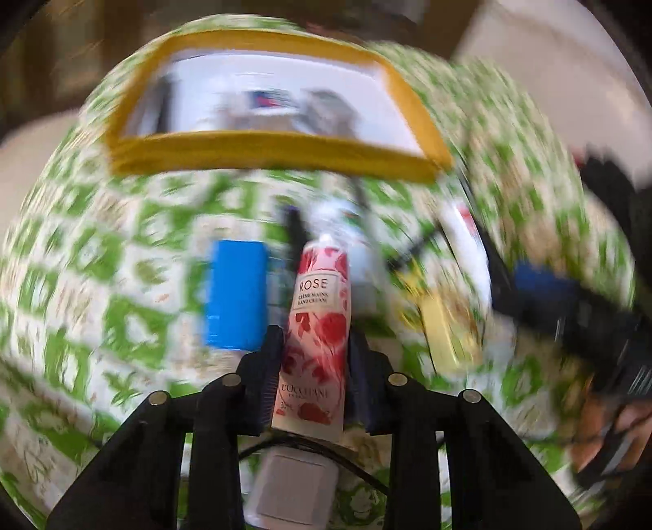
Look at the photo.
The z-distance from the camera to the rose hand cream tube @ x=320, y=314 is 11.4 cm.
The z-distance from the camera to the point at x=324, y=138 is 16.4 cm.
The z-distance from the camera to the point at x=425, y=428 is 5.4 cm.
